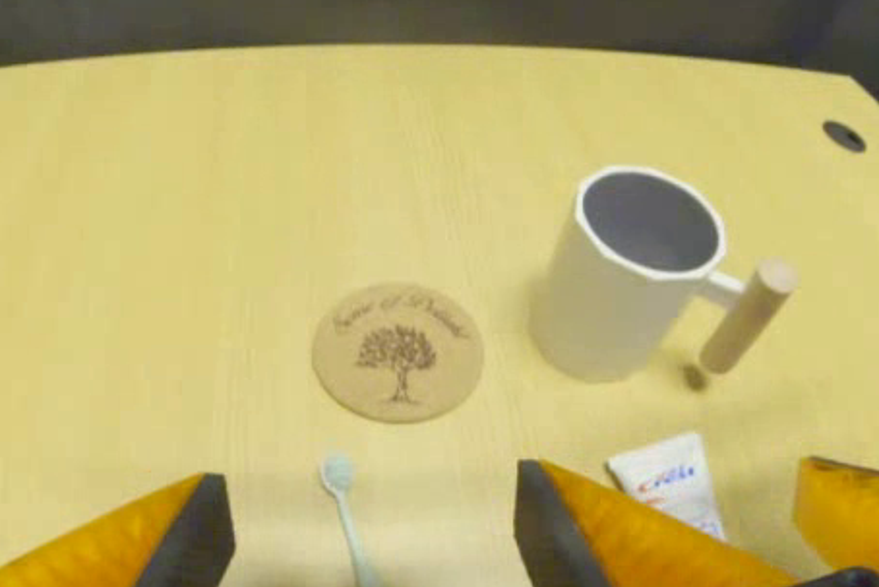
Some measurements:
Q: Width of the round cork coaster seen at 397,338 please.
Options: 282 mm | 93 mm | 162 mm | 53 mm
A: 93 mm
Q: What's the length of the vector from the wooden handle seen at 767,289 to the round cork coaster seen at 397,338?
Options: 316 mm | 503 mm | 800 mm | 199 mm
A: 199 mm
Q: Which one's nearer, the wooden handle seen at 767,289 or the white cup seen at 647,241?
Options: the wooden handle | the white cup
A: the wooden handle
